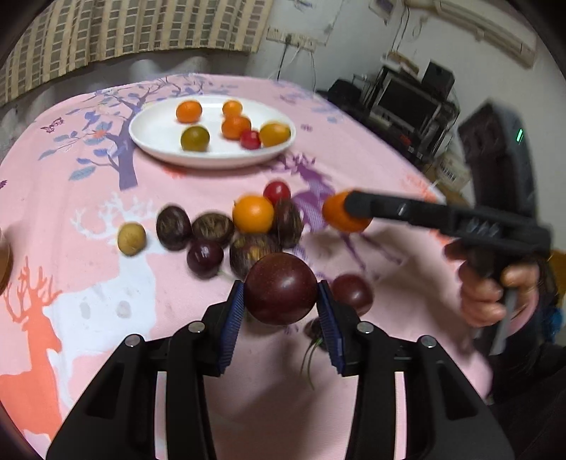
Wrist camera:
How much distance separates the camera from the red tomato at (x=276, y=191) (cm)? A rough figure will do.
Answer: Its depth is about 22 cm.
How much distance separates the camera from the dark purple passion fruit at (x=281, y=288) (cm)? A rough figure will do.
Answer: Its depth is about 11 cm.
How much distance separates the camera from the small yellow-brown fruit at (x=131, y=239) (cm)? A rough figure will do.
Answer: Its depth is about 14 cm.
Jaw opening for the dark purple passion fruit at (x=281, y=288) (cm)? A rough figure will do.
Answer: I'd estimate 4 cm.
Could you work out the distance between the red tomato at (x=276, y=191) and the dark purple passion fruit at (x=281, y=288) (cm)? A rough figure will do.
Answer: Just about 13 cm.
